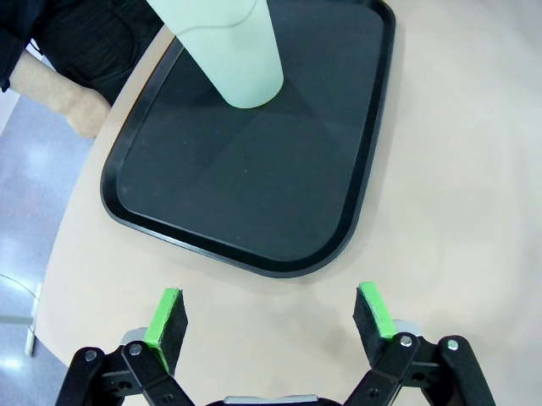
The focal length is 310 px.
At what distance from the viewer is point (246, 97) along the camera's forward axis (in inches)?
10.81

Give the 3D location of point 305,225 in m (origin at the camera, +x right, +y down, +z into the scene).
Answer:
(0.028, 0.014, 0.243)

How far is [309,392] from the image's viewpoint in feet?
0.672

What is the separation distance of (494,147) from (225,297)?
27.3 cm

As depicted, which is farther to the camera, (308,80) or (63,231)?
(63,231)

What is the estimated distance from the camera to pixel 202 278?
25.3cm

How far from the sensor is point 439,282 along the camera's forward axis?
0.206 metres

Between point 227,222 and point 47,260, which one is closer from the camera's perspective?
point 227,222

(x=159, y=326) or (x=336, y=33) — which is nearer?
(x=159, y=326)

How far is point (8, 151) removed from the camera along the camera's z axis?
184.3 cm

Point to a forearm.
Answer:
[58, 93]

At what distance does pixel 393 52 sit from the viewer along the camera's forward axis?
0.277m

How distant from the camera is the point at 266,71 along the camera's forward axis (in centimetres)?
25.1

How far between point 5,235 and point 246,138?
2.264 metres

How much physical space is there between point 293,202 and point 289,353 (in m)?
0.121

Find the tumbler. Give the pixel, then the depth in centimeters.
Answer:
(233,52), 21.5 centimeters

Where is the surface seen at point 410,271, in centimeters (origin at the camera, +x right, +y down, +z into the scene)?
(10.7, 4.9, 21.5)

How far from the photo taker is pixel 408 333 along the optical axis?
9.0cm

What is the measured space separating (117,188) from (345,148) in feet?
0.773
